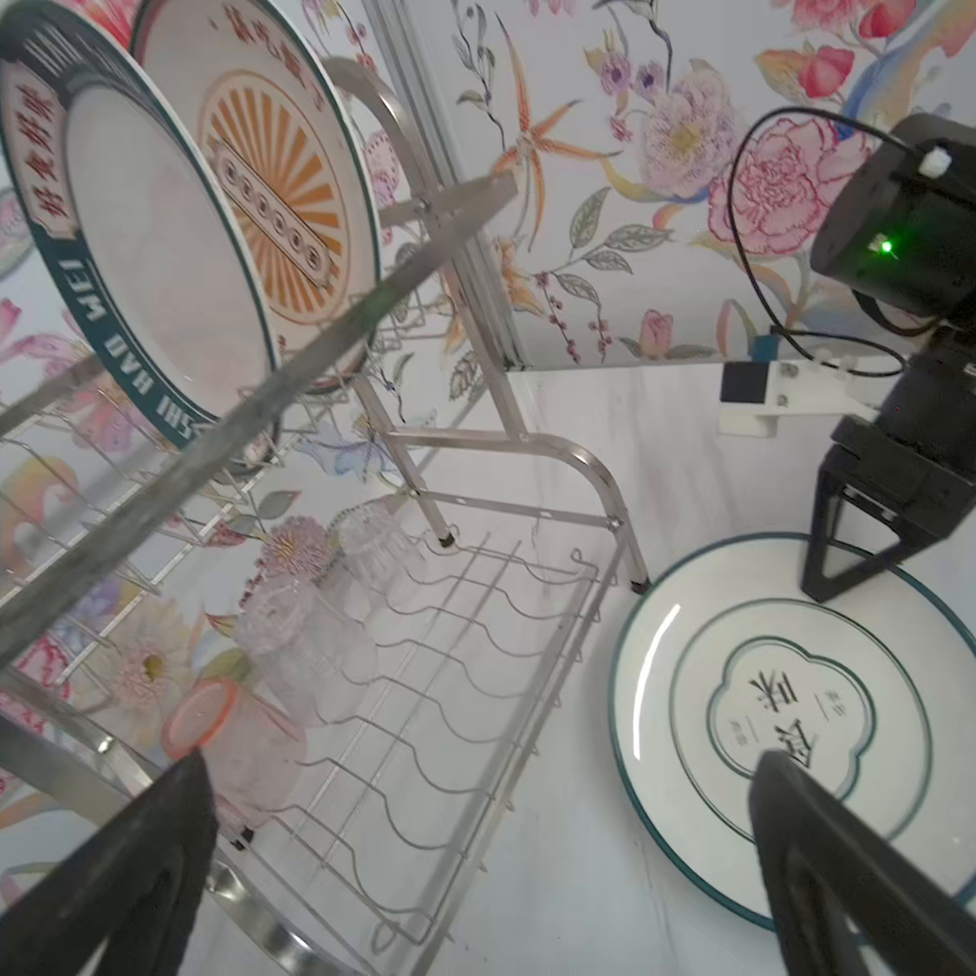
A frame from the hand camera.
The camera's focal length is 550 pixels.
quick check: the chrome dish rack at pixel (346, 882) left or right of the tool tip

Left!

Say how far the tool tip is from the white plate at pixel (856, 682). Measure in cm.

Estimated at 31.6cm.

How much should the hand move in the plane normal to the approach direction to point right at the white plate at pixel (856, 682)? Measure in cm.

Move 21.9cm right and 15.4cm down.

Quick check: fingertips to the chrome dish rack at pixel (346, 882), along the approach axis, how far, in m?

Estimated 0.166m.

